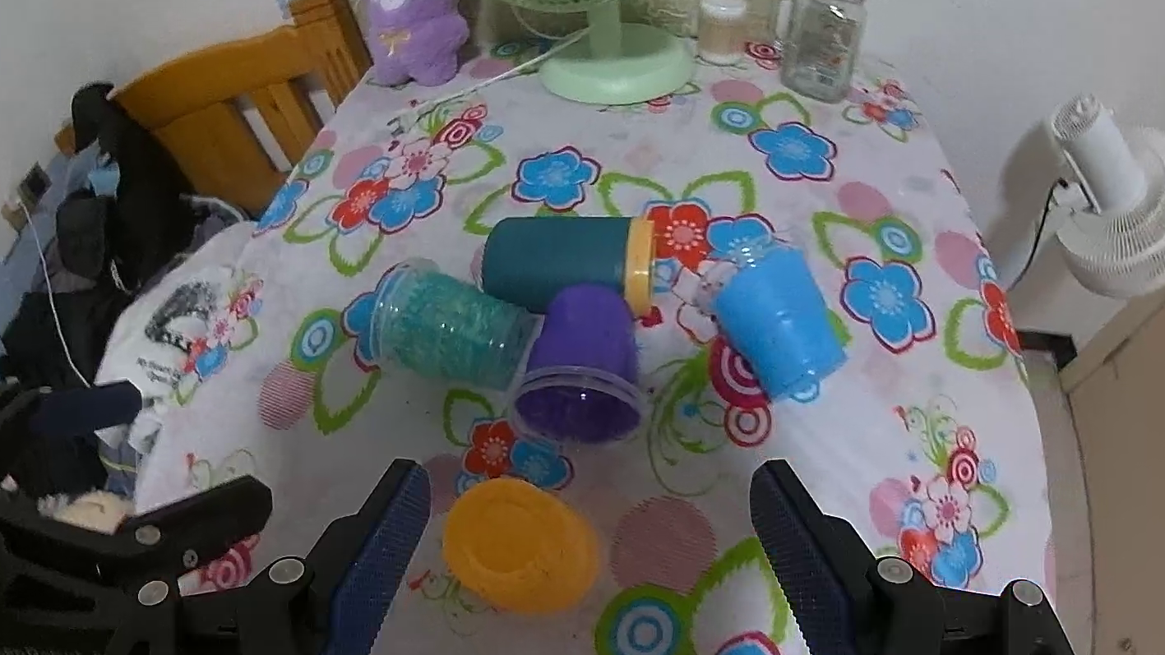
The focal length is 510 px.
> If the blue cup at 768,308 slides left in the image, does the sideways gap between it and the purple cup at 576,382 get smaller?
Yes.
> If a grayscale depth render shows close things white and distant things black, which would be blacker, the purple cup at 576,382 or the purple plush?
The purple plush.
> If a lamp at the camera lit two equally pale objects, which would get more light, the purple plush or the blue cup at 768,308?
The blue cup.
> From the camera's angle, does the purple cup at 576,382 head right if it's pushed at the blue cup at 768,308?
Yes.
